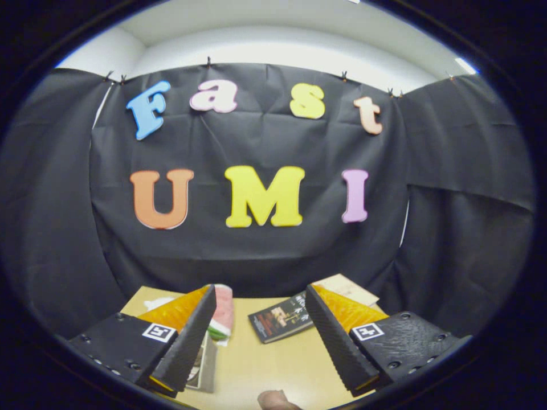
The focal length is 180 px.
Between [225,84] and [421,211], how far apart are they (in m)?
1.33

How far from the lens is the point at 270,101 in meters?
0.76

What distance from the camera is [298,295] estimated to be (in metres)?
0.62

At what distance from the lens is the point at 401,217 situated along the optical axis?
0.94m

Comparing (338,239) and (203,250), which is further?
(338,239)

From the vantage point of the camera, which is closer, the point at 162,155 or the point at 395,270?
the point at 162,155

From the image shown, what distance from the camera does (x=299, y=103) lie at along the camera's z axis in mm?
784

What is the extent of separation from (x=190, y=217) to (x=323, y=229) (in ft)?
2.05

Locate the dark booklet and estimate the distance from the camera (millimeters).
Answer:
(279,320), 523 millimeters

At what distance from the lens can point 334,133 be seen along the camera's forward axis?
0.84 meters

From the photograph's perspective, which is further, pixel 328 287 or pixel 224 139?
pixel 224 139

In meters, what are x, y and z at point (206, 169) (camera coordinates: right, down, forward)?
(-0.291, -0.180, 0.752)

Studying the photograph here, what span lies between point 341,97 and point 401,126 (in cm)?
49.0

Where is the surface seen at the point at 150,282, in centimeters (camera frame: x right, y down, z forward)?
(-67.9, 49.2, 76.1)

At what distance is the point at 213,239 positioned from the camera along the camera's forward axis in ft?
2.58

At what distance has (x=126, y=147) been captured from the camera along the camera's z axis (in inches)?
25.88

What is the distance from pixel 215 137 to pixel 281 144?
0.982 feet

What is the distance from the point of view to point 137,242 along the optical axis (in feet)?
2.37
